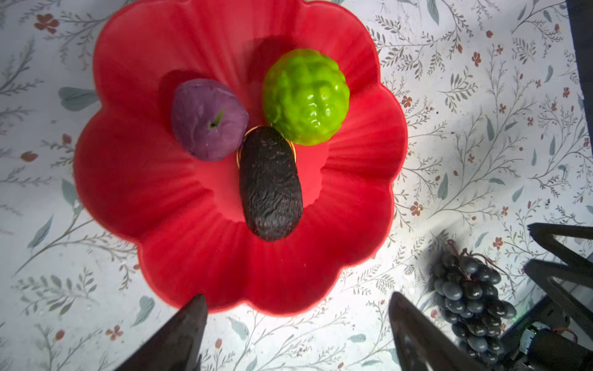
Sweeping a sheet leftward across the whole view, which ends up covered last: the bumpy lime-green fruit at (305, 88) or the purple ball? the purple ball
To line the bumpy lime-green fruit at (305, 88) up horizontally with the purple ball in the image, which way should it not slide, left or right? right
